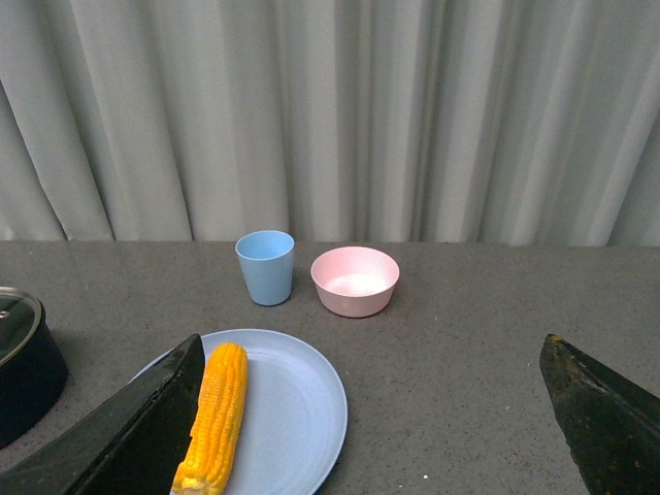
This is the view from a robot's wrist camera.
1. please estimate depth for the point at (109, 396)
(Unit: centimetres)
43.2 centimetres
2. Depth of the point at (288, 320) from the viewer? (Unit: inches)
21.1 inches
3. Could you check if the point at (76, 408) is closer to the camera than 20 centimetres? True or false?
false
